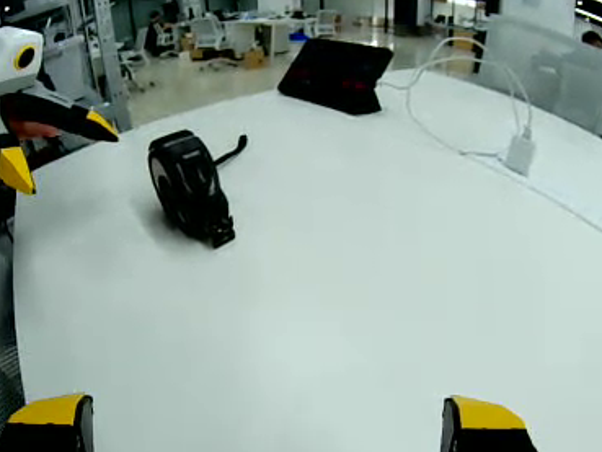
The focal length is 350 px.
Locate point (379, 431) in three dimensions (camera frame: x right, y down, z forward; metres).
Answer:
(0.046, 0.114, 0.165)

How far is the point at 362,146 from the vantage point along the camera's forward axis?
0.449 meters

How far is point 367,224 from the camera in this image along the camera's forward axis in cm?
31.5

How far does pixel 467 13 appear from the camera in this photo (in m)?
4.472

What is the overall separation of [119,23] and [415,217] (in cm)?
607.8

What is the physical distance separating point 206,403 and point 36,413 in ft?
0.383

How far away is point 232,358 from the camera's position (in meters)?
0.204

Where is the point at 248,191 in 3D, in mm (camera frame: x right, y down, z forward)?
(-55, -36, 361)

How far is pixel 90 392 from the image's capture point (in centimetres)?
17.2

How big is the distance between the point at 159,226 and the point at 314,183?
0.169 meters

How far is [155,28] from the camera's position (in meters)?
4.497

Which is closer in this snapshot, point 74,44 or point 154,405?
point 154,405

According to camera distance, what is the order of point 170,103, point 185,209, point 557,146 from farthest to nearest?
point 170,103 → point 557,146 → point 185,209

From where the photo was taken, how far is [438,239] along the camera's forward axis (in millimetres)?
298

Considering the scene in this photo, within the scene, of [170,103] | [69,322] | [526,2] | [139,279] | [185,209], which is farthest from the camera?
[526,2]

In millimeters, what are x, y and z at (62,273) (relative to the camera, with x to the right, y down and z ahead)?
(-217, 44, 260)

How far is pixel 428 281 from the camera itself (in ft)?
0.842

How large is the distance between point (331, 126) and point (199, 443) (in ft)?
1.484

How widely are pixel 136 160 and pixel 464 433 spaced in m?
0.477

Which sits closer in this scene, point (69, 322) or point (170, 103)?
point (69, 322)

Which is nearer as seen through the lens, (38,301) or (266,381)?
(266,381)

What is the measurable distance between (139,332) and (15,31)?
306 millimetres

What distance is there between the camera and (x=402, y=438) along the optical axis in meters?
0.161
